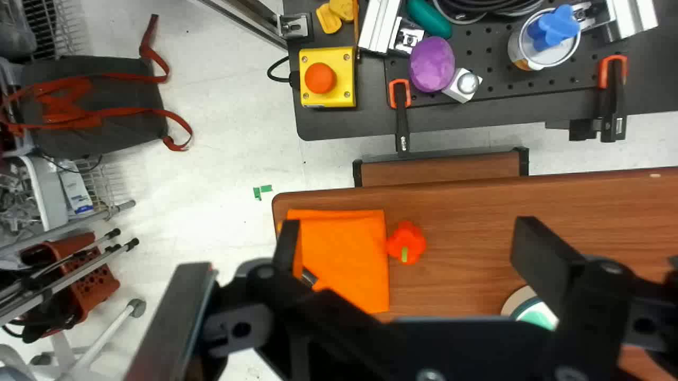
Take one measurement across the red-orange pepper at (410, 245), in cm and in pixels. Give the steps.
Actual size ≈ 4.5 cm
Opposite edges: (393, 234), (421, 253)
Apparent size = sqrt((421 - 393)^2 + (253 - 234)^2) = 34 px
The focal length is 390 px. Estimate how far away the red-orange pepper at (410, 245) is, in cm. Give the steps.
Distance = focal length * actual size / apparent size = 390 * 4.5 / 34 = 51.6 cm
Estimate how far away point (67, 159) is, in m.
1.337
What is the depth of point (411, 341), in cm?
8.1
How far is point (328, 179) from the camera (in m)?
1.415
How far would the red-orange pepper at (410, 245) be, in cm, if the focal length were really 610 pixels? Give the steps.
Distance = focal length * actual size / apparent size = 610 * 4.5 / 34 = 80.7 cm
